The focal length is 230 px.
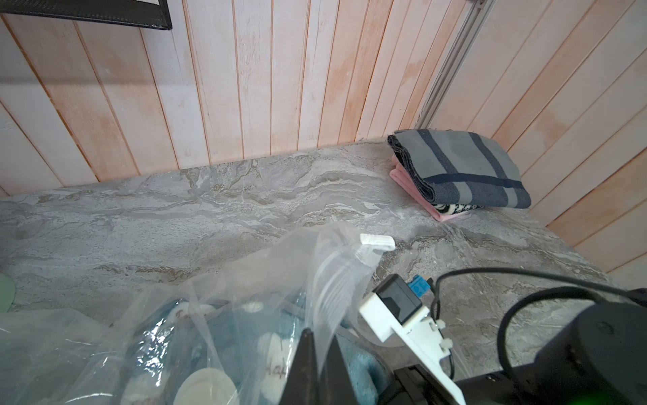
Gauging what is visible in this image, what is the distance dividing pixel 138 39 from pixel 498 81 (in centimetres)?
80.0

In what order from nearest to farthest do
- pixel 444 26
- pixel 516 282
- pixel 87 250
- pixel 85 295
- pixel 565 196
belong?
pixel 85 295
pixel 87 250
pixel 516 282
pixel 565 196
pixel 444 26

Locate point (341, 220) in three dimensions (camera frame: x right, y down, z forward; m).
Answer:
(0.046, 0.025, 0.443)

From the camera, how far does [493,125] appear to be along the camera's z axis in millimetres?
637

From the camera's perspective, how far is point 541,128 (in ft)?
1.83

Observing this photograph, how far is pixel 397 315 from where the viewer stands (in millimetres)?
175

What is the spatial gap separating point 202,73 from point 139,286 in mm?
339

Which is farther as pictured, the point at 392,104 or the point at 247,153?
the point at 392,104

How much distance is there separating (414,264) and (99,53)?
0.58 metres

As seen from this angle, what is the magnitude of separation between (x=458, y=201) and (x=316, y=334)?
44.7 cm

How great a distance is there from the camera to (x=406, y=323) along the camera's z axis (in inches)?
6.77

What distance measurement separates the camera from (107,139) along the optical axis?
394 millimetres

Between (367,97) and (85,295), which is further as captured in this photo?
(367,97)

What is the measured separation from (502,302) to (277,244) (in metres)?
0.40

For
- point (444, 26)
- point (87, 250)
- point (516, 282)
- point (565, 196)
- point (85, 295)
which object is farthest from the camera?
point (444, 26)

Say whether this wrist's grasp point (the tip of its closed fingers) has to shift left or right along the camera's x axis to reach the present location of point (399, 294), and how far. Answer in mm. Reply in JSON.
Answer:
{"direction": "right", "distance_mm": 65}

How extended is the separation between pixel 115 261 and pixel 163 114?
0.25 m

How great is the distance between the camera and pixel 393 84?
633mm

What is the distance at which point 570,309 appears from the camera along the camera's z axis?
403 mm

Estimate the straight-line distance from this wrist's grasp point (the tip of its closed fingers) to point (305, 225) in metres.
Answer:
0.32

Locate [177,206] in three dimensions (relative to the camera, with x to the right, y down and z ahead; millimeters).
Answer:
(-248, -2, 400)

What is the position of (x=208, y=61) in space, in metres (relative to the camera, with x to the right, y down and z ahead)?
(-0.192, -0.239, 0.397)

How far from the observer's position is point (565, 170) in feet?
1.76

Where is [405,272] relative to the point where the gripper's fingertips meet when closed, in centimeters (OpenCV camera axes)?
(15.2, 5.6, 29.8)

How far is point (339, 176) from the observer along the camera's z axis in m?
0.54

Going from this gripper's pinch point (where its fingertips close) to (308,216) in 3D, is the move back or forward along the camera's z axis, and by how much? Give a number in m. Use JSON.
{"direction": "forward", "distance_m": 0.341}

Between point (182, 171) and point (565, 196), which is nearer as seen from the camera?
point (182, 171)
